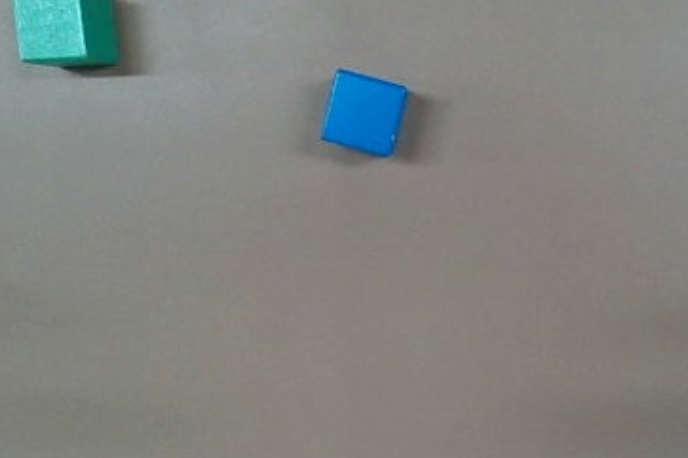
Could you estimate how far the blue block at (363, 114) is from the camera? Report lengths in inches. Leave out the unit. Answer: 19.1
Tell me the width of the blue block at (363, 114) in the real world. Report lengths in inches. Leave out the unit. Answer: 1.9
